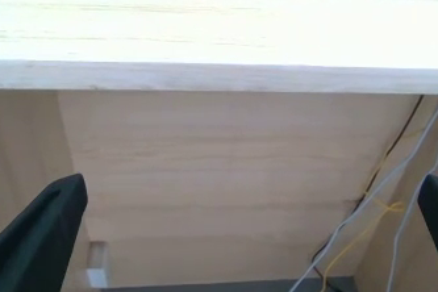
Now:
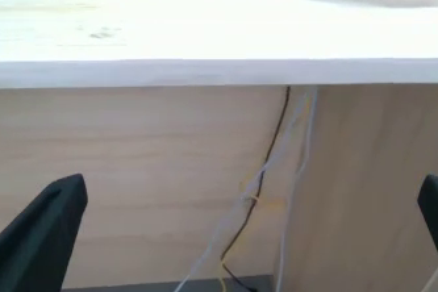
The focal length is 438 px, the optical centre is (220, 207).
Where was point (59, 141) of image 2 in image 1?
[193, 140]
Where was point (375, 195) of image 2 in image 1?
out of view
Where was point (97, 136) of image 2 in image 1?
[232, 136]
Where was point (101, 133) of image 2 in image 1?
[236, 133]
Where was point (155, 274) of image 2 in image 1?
[244, 273]
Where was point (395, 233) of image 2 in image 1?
out of view
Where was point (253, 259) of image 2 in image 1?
[341, 260]
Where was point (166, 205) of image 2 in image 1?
[275, 206]
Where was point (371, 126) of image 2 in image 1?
out of view
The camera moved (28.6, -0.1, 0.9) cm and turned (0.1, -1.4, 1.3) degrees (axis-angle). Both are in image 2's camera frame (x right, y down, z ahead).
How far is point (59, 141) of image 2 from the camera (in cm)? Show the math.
In image 1: (193, 140)
Lens distortion: small
With the camera's turn undone = (193, 140) rotated by (-0.1, 1.4, -1.3) degrees = (202, 141)
Parallax in x = 202 - 59 = 143 px
Pixels from centre = 202 - 220 = -18 px
Depth = (focal length × move right - pixels from centre × move ahead) / parallax = (438 × 28.6 - (-18) × 0.9) / 143 = (12526.8 - (-16.2)) / 143 = 12543 / 143 = 87.7 cm
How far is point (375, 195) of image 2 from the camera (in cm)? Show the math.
In image 1: out of view, so can't triangulate
Depth by eye ≈ 62.7 cm
